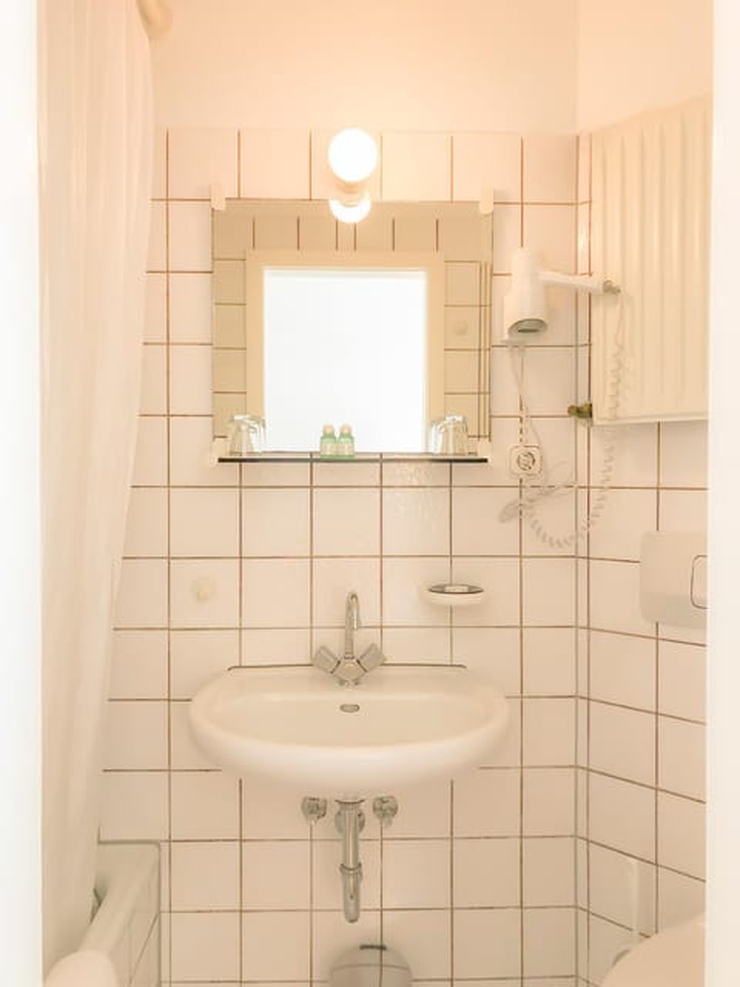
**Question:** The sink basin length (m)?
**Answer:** I'd say 0.61 meters.

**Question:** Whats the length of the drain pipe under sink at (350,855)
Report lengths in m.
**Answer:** Roughly 0.23 meters.

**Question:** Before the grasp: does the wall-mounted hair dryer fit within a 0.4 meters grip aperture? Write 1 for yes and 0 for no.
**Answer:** 1

